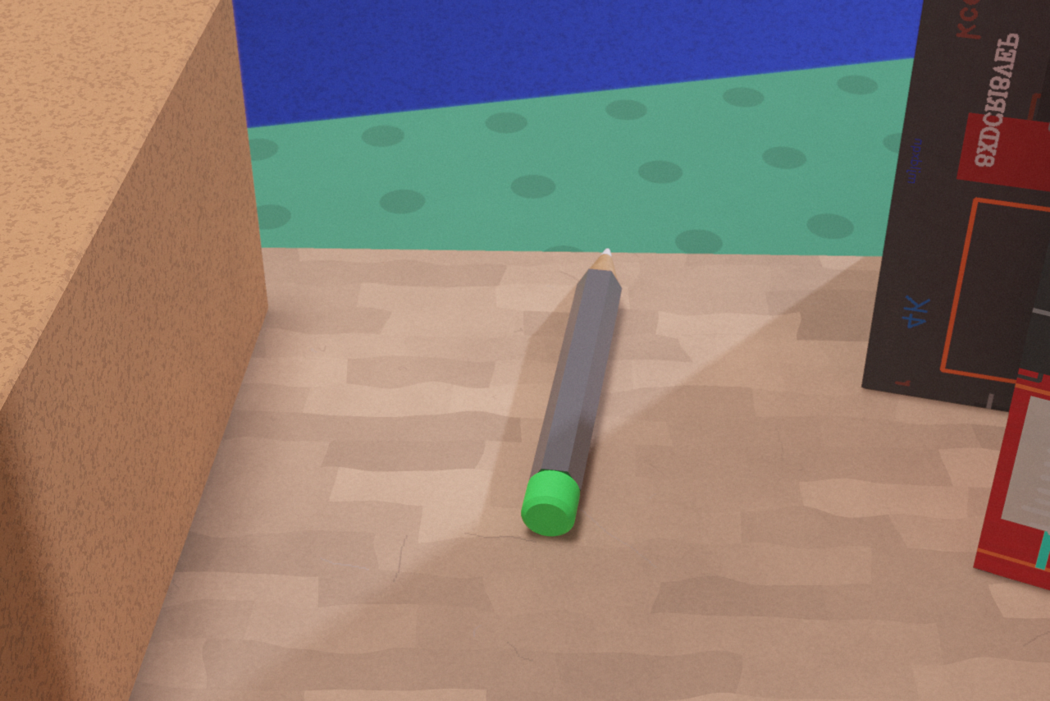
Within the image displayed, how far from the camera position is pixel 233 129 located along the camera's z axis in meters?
0.322

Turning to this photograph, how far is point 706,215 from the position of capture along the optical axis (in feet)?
1.301

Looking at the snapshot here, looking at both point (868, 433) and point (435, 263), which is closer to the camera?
point (868, 433)

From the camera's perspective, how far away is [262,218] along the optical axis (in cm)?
39.5

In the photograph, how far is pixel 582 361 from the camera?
0.331 meters

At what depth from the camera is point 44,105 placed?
273 mm

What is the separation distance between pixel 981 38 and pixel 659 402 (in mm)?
98

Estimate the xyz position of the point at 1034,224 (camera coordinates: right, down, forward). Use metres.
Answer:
(0.096, -0.024, 0.306)

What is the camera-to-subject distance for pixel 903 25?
73.54 inches

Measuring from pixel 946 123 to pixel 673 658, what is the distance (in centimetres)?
11.0

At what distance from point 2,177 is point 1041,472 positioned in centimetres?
17.9

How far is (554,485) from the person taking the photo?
0.300 metres

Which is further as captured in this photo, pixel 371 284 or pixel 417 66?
pixel 417 66

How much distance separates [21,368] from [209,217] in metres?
0.095

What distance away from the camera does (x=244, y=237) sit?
0.336 metres

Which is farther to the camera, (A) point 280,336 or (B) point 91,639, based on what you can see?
(A) point 280,336

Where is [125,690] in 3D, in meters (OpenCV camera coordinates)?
(-0.066, 0.057, 0.270)

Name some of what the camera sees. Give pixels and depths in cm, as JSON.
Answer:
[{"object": "pencil", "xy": [572, 403], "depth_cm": 32.0}]
